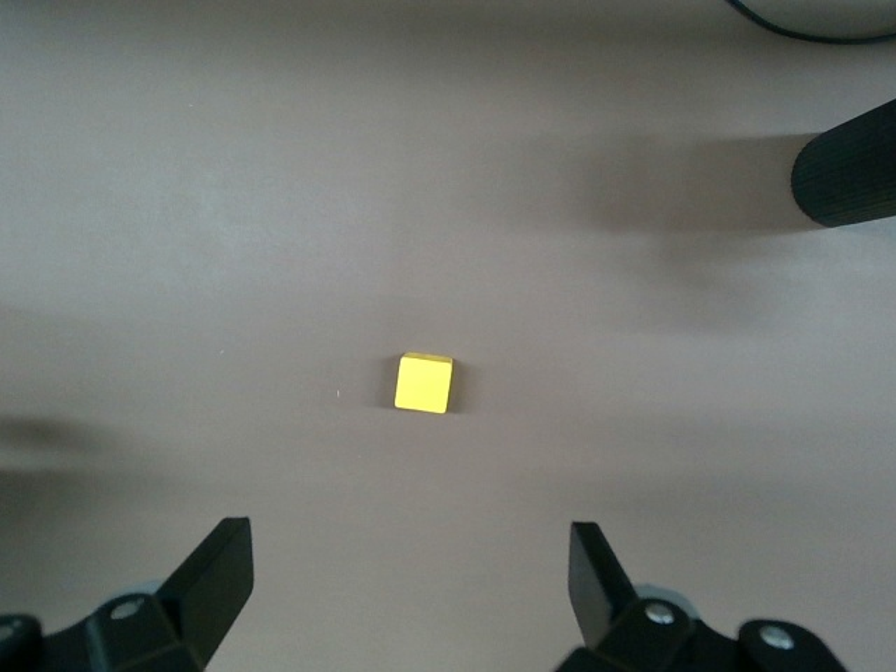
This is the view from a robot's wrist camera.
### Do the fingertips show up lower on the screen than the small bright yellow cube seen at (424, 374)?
Yes.

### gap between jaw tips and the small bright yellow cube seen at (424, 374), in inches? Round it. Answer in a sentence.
It measures 14 inches.

